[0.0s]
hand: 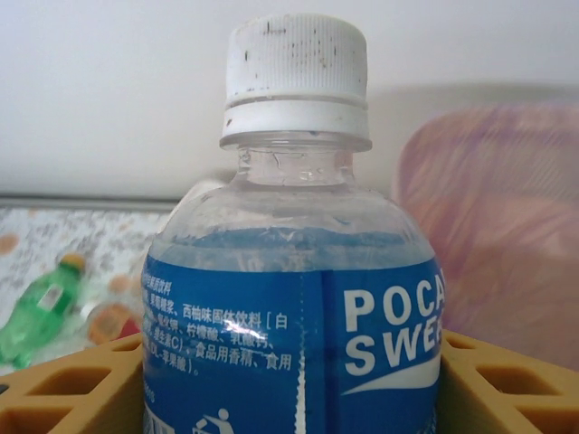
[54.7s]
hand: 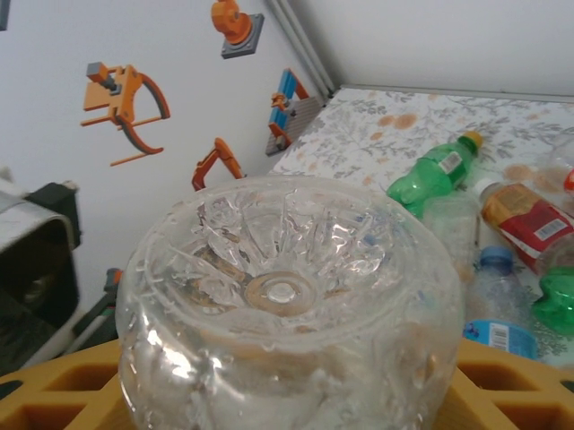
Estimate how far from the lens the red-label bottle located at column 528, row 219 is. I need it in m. 0.354 metres.
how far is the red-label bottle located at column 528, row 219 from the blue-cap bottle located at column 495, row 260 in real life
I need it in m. 0.053 metres.
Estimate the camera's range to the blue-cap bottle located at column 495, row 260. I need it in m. 0.375 metres.
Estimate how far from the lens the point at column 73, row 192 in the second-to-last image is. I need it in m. 0.653 metres.
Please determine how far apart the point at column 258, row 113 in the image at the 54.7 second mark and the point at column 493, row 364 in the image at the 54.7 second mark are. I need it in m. 0.778 metres.
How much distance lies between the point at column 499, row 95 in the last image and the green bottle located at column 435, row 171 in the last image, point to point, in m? 0.218 metres.
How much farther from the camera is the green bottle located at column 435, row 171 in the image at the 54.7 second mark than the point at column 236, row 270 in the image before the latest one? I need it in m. 0.395 metres.
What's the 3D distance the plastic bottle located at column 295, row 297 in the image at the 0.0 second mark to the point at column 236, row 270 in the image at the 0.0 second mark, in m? 0.011 metres.
